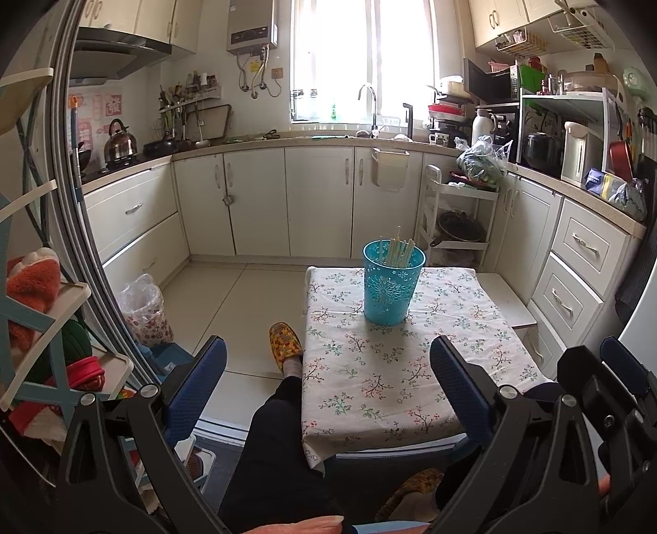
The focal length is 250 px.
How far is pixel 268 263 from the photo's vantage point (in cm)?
162.1

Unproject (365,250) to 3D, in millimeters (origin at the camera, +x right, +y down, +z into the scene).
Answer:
(83, -35, 532)

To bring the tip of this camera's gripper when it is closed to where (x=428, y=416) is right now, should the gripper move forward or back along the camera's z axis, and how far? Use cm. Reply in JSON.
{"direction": "forward", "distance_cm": 21.3}

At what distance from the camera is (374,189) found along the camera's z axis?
132.1cm

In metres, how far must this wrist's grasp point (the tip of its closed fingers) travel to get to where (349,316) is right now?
0.463

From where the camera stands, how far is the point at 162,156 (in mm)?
1288

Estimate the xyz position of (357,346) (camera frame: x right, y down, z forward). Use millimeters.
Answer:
(64, 163, 502)

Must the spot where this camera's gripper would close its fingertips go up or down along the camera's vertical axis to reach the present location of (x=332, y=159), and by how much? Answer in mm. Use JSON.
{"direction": "up", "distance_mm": 605}

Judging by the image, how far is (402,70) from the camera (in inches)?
55.58

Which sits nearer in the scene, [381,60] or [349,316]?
[349,316]

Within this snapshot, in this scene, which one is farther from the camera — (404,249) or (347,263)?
(347,263)

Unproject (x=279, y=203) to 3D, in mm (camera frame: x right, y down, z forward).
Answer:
(-266, -365, 1409)

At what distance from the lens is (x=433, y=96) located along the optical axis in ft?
4.582

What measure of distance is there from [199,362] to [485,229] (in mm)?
1451

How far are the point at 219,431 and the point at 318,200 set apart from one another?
1.214m

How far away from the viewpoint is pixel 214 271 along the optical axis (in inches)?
61.51

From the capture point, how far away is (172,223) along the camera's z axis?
4.538 feet

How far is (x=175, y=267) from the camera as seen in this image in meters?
1.459

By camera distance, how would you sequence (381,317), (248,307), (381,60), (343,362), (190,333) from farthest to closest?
(381,60)
(248,307)
(190,333)
(381,317)
(343,362)

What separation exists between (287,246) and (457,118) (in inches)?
53.16

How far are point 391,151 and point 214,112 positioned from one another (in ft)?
4.517

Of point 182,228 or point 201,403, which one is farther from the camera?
point 182,228

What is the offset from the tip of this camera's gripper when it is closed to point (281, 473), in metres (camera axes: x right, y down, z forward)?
(-0.066, 0.271, 0.147)

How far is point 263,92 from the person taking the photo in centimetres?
150.1

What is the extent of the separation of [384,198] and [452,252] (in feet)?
1.573

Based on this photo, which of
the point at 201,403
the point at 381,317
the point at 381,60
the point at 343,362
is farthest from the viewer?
the point at 381,60

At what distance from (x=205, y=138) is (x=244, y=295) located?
1.200 m
